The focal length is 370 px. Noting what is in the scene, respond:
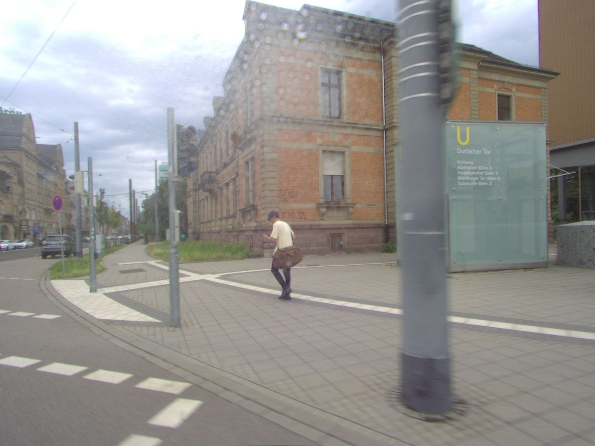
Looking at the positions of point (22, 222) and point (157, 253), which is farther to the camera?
point (22, 222)

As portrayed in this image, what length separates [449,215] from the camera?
3.18m

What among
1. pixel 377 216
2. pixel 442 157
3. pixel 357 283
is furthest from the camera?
pixel 377 216

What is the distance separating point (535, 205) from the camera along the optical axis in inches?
445

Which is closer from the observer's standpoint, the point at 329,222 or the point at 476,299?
the point at 476,299

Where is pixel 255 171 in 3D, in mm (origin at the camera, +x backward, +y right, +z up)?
(-20316, -2376, 2755)

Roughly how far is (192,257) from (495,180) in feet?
39.7

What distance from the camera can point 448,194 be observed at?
312 centimetres

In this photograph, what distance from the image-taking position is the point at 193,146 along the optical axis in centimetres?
569

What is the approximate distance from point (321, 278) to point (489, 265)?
195 inches

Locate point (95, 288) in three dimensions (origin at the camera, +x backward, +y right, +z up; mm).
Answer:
(-9324, -5344, -1654)

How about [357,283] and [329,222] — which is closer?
[357,283]

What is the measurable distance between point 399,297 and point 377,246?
12.6m

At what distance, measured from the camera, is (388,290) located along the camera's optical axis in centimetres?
815

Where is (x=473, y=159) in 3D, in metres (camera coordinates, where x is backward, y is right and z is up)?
(-10.78, 5.03, 1.74)

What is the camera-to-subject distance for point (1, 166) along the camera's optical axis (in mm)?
61842

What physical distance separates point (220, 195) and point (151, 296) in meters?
24.8

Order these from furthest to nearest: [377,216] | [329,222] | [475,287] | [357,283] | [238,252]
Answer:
[377,216], [329,222], [238,252], [357,283], [475,287]

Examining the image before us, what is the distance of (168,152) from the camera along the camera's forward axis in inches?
229

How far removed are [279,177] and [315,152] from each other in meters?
2.36

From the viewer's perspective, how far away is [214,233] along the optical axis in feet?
116

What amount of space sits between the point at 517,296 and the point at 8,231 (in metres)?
77.5

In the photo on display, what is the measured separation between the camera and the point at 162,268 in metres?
13.7
